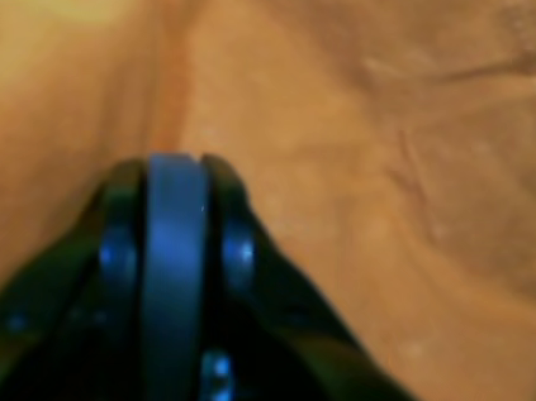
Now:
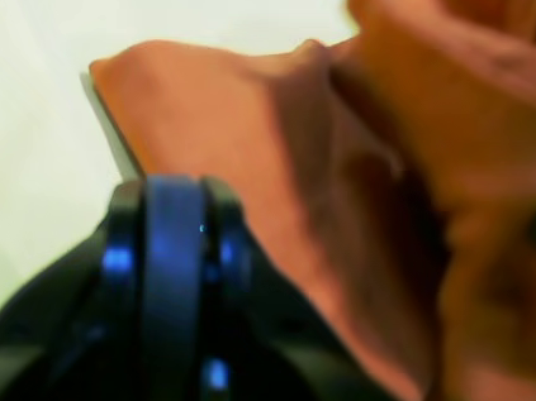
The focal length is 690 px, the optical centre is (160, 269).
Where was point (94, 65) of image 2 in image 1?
out of view
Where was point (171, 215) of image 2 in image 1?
on the gripper
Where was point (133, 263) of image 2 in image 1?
on the gripper
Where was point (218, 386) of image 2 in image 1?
on the gripper
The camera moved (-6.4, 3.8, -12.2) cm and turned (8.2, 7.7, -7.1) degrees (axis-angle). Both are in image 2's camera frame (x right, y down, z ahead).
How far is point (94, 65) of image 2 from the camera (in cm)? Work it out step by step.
In image 1: out of view, so can't triangulate
Depth ≈ 18.8 cm
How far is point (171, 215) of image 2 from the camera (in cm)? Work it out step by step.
In image 1: it moves with the camera, so can't triangulate
Depth ≈ 10.1 cm
